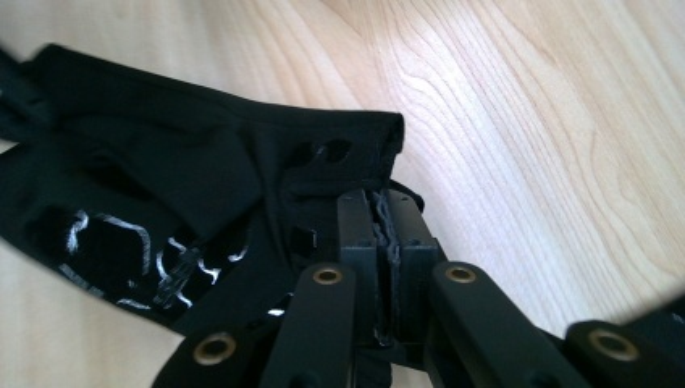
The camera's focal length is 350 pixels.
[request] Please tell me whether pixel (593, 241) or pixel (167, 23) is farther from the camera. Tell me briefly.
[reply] Pixel (167, 23), by depth.
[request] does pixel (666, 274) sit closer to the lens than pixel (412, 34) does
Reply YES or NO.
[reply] YES
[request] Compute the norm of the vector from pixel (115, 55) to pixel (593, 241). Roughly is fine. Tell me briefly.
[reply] 11 inches or so.
